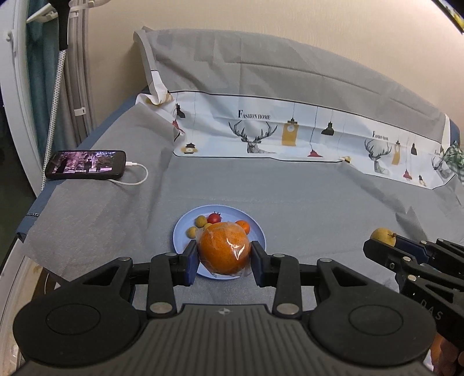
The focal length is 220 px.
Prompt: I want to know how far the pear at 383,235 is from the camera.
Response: 15.7 cm.

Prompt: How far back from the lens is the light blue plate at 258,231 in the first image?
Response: 48.7 cm.

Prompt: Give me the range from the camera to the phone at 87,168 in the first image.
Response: 33.3 cm.

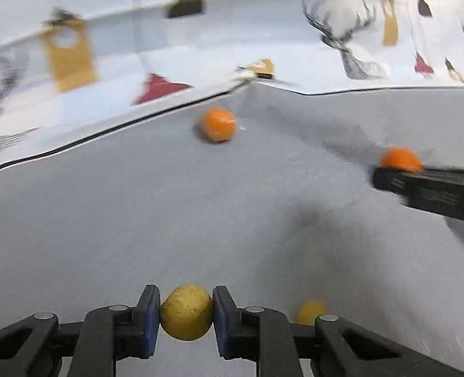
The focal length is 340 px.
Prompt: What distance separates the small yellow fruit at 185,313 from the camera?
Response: 12.0 cm.

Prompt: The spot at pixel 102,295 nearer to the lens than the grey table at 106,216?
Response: Yes.

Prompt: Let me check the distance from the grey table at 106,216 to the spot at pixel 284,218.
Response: 17.6 cm.

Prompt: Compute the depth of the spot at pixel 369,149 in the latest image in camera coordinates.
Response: 40.9 cm.

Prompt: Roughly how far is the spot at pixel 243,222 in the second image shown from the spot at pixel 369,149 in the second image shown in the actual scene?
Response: 20.0 cm.

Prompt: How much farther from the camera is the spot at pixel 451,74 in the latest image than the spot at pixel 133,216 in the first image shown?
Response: 31.3 cm.

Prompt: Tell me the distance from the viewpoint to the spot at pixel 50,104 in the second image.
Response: 39.1 cm.

